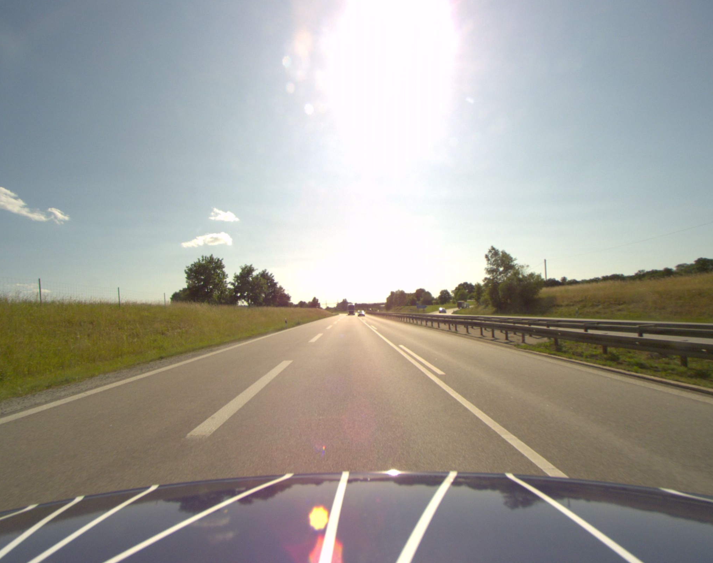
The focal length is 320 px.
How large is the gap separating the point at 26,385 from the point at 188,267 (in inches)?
1320

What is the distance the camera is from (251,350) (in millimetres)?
13610

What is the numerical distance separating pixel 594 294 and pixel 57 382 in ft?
150

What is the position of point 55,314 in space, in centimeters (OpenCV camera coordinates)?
(-1374, 150, 1393)

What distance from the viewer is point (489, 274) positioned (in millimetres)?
57651

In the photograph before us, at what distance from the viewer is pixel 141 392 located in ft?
21.9

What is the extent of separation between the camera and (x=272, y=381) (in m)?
7.38

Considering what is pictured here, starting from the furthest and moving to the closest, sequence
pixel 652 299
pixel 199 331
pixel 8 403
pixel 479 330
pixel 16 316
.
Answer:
1. pixel 652 299
2. pixel 199 331
3. pixel 479 330
4. pixel 16 316
5. pixel 8 403

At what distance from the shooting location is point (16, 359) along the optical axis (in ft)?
31.3

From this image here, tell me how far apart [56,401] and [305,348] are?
8.86 m

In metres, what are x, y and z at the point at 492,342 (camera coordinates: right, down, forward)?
(6.10, 2.79, 14.35)

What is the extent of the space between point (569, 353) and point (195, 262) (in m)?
39.5

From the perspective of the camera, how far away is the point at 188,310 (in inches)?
1008

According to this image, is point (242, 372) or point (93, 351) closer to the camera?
point (242, 372)

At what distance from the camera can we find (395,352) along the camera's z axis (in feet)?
39.0

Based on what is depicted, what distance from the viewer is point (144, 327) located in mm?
17813

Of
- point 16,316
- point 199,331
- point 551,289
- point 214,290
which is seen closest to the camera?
point 16,316

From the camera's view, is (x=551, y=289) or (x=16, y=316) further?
(x=551, y=289)

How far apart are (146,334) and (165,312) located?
6.64 m

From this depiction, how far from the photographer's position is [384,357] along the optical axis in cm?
1089

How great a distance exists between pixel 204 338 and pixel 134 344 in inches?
249

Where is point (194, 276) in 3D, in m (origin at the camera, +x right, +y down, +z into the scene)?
(-19.97, -0.56, 38.52)

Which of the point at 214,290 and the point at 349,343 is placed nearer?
the point at 349,343
